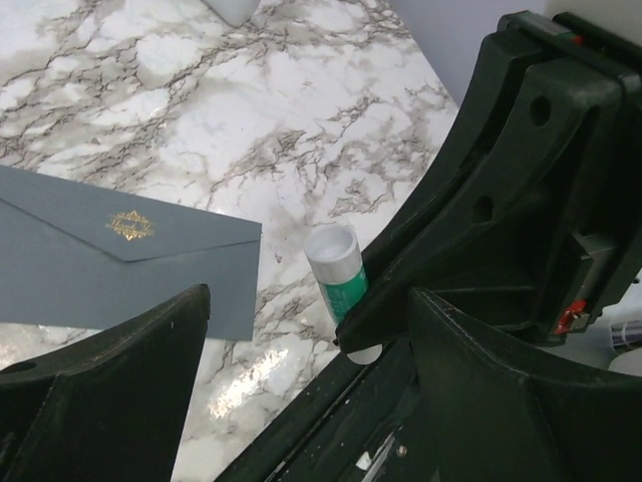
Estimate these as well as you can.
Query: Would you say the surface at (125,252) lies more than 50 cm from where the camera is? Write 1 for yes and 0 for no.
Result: 0
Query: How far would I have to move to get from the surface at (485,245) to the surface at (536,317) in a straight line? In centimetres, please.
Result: Just about 4.0 cm.
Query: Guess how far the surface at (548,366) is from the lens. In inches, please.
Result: I'd estimate 2.9 in.
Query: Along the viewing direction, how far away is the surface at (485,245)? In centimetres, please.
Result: Approximately 14.1 cm.
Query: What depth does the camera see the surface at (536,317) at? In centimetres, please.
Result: The camera is 15.3 cm from the surface at (536,317).
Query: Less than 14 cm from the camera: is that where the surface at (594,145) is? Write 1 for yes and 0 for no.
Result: 1
